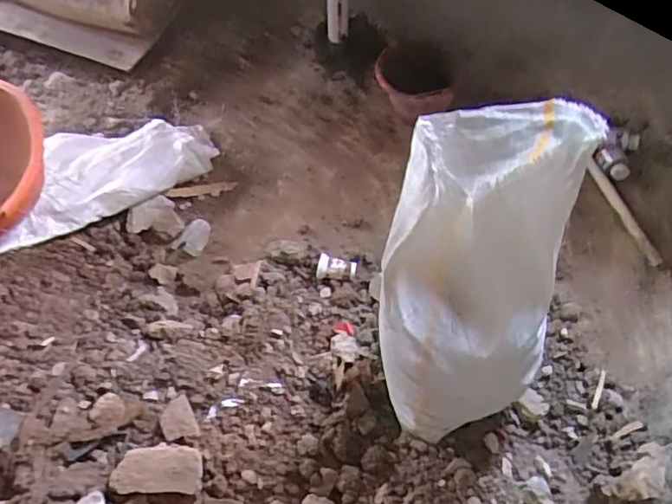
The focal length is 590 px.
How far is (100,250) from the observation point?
1304mm

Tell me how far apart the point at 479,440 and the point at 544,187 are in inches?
19.46

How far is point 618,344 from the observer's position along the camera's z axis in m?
1.128

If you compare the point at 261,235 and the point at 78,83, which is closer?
the point at 261,235

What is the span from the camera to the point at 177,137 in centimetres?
134.5

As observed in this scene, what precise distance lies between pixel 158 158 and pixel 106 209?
0.160 metres

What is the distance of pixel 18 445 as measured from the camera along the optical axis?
97.0cm

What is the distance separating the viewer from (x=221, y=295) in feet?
4.058

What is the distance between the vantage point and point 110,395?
1073 mm

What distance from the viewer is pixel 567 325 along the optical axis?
115.3 cm

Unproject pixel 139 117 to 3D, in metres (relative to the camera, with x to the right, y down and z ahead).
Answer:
(-0.467, -0.321, 1.405)

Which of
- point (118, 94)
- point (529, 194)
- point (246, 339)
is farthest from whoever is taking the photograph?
point (118, 94)

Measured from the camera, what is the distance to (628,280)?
1187mm

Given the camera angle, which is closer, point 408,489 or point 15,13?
point 408,489

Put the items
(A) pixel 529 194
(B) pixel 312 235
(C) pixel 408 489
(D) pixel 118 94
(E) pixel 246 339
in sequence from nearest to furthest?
1. (A) pixel 529 194
2. (C) pixel 408 489
3. (E) pixel 246 339
4. (B) pixel 312 235
5. (D) pixel 118 94

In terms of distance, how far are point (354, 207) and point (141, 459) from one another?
27.19 inches

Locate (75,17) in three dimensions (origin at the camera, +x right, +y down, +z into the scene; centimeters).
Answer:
(-62.1, -55.9, 140.7)

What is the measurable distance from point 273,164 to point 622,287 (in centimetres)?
80.6

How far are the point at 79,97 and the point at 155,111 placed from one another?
20.2 centimetres

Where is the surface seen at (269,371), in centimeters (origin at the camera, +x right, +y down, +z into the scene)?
(-12.6, 22.7, 112.4)

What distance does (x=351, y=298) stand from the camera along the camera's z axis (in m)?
1.214

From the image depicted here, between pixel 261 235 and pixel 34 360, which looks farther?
pixel 261 235

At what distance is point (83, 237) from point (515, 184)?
933 millimetres
